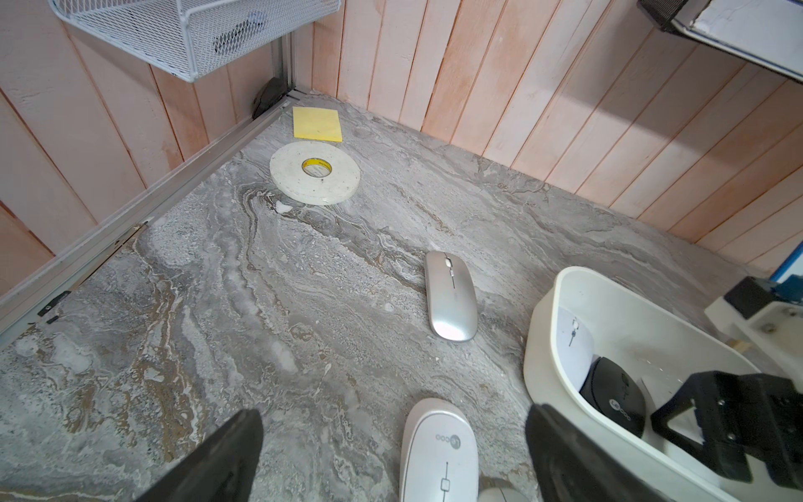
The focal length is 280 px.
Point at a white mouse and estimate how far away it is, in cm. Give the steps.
Position in the image: (439, 476)
Edges: (401, 450), (477, 450)
Size in the image = 477 - 401 = 76 px
Physical size ≈ 5.8 cm
Depth = focal length * physical size / size in the image = 280 * 5.8 / 76 = 21.4 cm
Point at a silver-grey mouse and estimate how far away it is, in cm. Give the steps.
Position in the image: (450, 286)
Edges: (447, 253), (455, 340)
Size in the image = sqrt((455 - 447)^2 + (340 - 253)^2) = 87 px
Physical size ≈ 9.8 cm
Depth = focal length * physical size / size in the image = 280 * 9.8 / 87 = 31.5 cm
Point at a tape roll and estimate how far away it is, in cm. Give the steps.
Position in the image: (313, 171)
Edges: (270, 170), (359, 176)
Size in the image = sqrt((359 - 270)^2 + (176 - 170)^2) = 89 px
Physical size ≈ 11.9 cm
Depth = focal length * physical size / size in the image = 280 * 11.9 / 89 = 37.4 cm
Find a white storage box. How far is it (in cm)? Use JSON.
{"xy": [650, 342], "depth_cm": 32.2}
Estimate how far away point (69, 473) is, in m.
0.179
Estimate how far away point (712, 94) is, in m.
0.431
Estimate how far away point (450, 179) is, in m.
0.472
